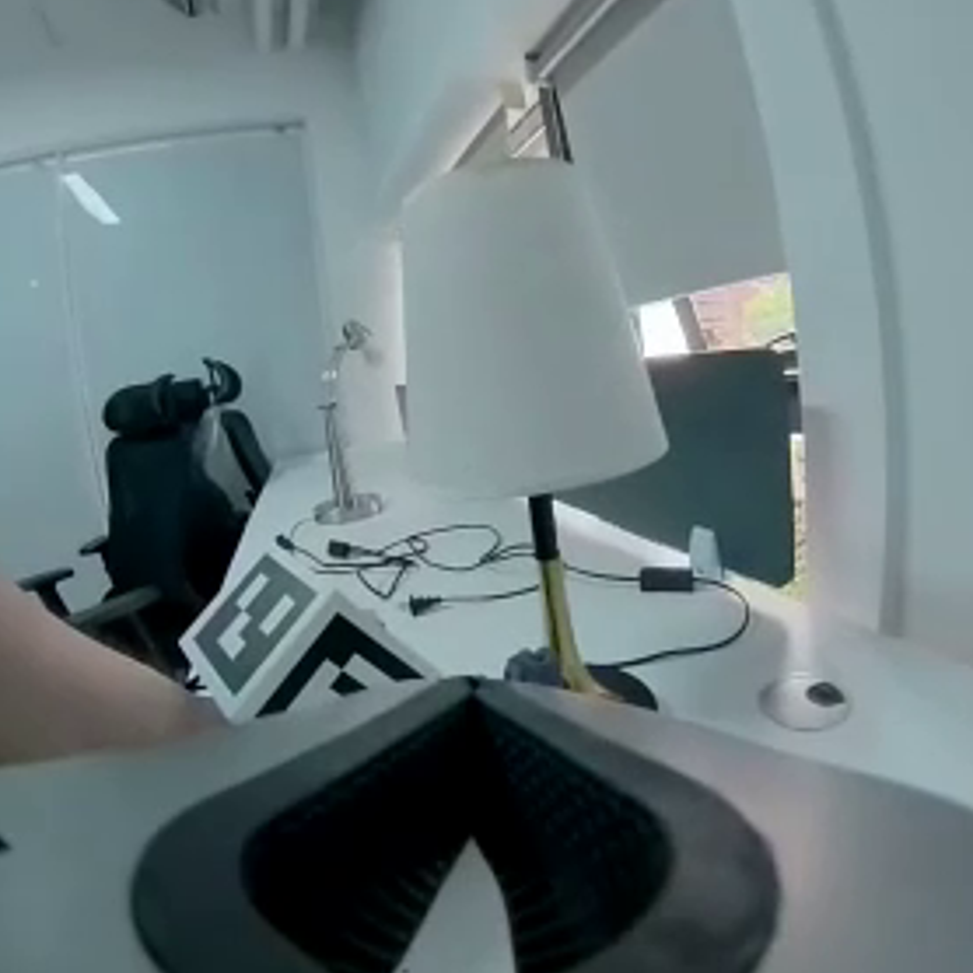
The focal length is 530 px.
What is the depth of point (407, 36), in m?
1.464
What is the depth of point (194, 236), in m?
2.100
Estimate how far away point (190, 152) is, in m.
2.052
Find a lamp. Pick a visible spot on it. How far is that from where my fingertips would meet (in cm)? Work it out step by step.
Where the fingertips would meet: at (462, 680), depth ≈ 10.7 cm
Lamp: at (519, 348), depth ≈ 25.9 cm
Forward = object depth - fingertip depth = 25.9 - 10.7 = 15.2 cm
Right of the fingertips ≈ 1.9 cm
Down from the fingertips ≈ -9.4 cm
Straight-line distance = √(forward² + right² + down²) = √(15.2² + 1.9² + (-9.4)²) = 18.0 cm
